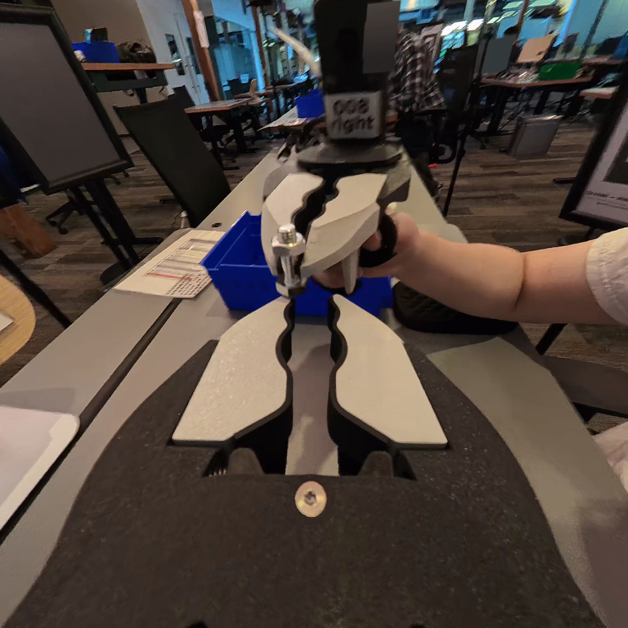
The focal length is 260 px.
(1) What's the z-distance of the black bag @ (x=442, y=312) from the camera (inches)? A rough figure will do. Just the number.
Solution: 16
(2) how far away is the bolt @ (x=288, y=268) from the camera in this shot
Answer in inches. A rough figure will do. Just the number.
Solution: 4
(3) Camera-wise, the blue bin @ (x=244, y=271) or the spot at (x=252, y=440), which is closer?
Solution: spot at (x=252, y=440)
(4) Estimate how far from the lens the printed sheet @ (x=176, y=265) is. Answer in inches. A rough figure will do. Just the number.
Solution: 24
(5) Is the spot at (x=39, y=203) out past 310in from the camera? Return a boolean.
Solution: false
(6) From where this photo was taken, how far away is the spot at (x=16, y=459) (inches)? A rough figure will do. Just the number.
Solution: 12
